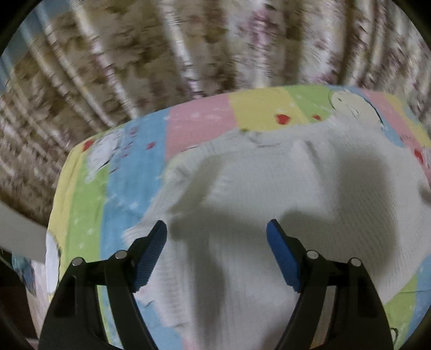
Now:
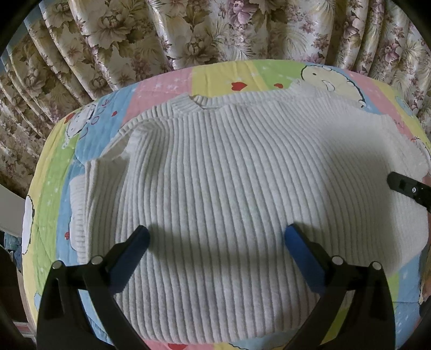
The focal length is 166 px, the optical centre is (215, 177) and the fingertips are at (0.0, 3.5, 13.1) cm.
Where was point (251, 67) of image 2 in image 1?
[286, 96]
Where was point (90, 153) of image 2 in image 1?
[130, 192]
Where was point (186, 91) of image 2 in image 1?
[233, 123]
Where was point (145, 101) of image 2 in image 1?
[188, 133]
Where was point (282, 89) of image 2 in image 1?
[322, 122]
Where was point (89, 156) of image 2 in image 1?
[130, 196]
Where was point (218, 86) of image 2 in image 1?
[263, 119]
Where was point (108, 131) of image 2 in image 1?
[149, 167]
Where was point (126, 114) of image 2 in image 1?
[167, 148]
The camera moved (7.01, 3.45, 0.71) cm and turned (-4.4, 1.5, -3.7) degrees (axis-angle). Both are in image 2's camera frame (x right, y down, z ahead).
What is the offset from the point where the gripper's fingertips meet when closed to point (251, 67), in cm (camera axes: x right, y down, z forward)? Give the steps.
In image 1: (286, 96)
Lens distortion: too large to triangulate
Estimated depth ~ 24.0 cm
Right of the camera ~ 6.3 cm
Down from the camera ~ -19.2 cm
Offset = (right, down, depth) - fingertips = (6.3, -19.2, 24.0) - (0.0, 3.5, 13.1) = (6.3, -22.7, 10.9) cm
Between the fingers? no
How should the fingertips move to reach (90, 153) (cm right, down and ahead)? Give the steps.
In image 1: (130, 192)
Lens distortion: too large to triangulate
Estimated depth ~ 20.3 cm
Right of the camera ~ -19.6 cm
Down from the camera ~ -3.8 cm
Offset = (right, down, depth) - fingertips = (-19.6, -3.8, 20.3) - (0.0, 3.5, 13.1) = (-19.6, -7.3, 7.2) cm
Between the fingers? no
